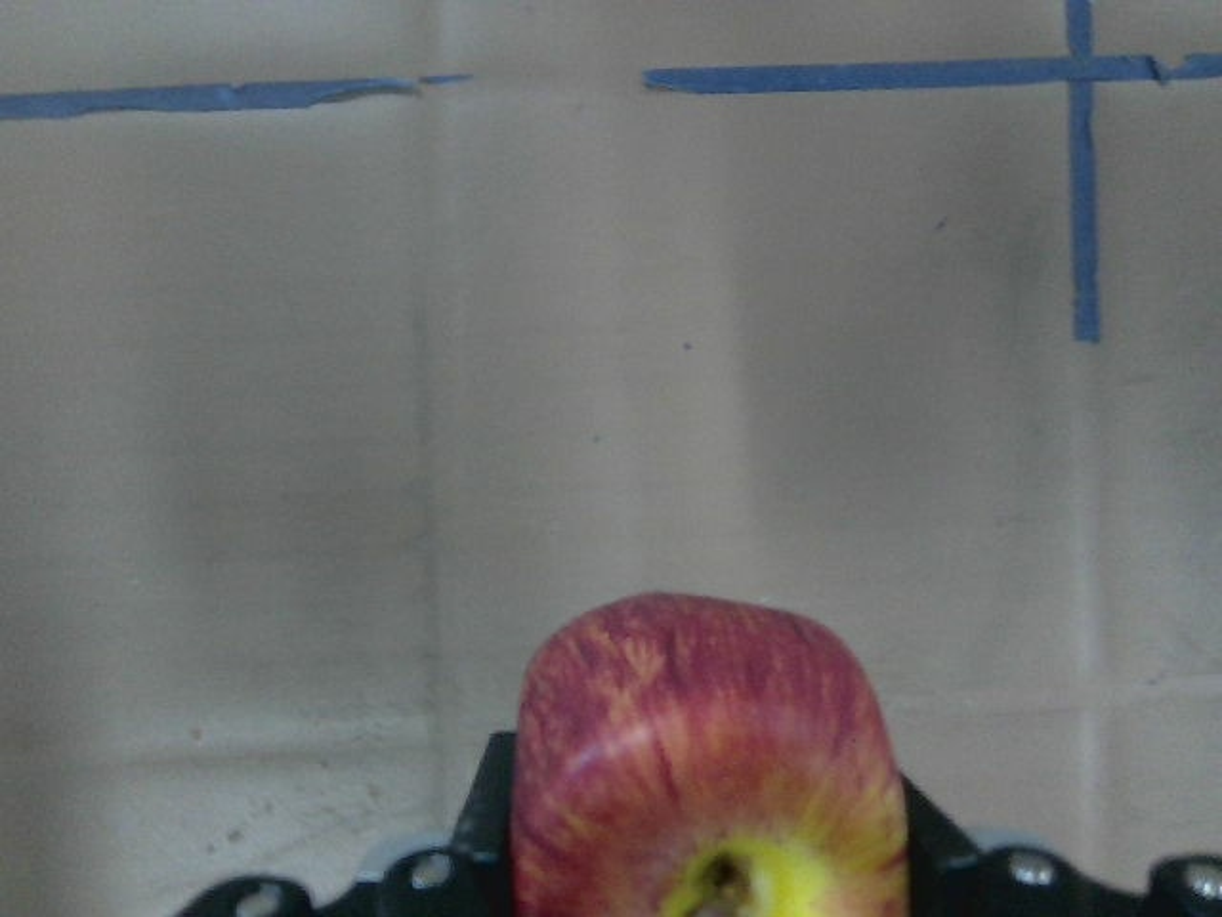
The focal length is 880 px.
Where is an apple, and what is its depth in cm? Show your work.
Pixel: (707, 772)
Opposite edges: (516, 755), (892, 755)
Size in the image = 892 - 516 = 376 px
Actual size ≈ 5.0 cm
Distance = focal length × actual size / size in the image = 880 × 5.0 / 376 = 11.7 cm
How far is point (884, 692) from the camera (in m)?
0.351
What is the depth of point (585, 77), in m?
0.339
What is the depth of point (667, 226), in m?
0.342
